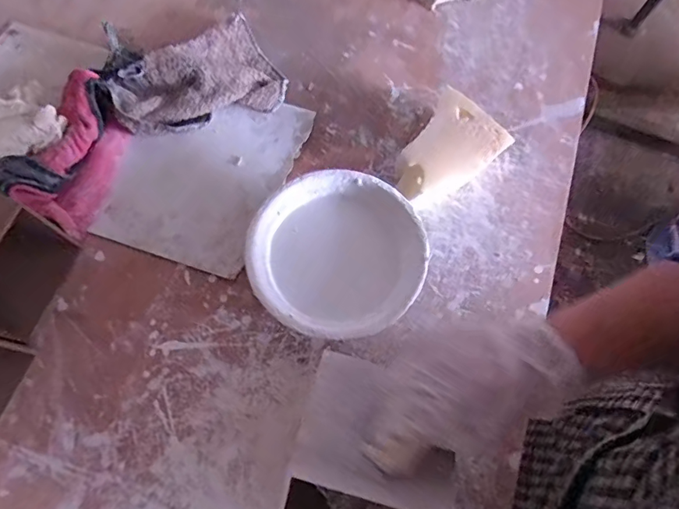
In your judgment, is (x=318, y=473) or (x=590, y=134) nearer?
(x=318, y=473)

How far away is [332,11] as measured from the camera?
0.65 meters

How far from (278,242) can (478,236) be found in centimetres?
22.5

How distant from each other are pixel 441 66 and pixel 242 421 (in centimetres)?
49.7

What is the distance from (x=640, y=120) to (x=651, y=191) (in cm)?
23.4

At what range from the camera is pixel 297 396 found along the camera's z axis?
46.2 cm

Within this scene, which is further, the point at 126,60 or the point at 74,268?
the point at 126,60

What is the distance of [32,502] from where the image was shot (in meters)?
0.42

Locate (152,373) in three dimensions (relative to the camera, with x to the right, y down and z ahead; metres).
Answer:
(-0.186, 0.119, 0.462)

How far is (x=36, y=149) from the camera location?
506 millimetres

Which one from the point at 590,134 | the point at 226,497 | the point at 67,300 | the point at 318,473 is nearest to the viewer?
the point at 318,473

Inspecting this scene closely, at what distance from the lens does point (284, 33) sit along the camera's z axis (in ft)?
2.06

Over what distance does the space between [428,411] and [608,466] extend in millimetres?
192

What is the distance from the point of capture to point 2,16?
0.62 m

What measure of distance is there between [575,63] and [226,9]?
478 millimetres

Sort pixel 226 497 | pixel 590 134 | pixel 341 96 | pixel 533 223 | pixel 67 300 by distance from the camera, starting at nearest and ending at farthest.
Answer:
pixel 226 497, pixel 67 300, pixel 533 223, pixel 341 96, pixel 590 134

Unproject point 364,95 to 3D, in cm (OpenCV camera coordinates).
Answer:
(3.2, -20.4, 59.5)

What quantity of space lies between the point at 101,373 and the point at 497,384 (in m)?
0.38

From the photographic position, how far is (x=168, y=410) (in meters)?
0.45

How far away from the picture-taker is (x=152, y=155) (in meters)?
0.53

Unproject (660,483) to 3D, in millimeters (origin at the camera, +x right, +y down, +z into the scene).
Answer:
(202, 144, 292)

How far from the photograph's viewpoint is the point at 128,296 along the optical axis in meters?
0.49

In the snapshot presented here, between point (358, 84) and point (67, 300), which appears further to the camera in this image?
point (358, 84)
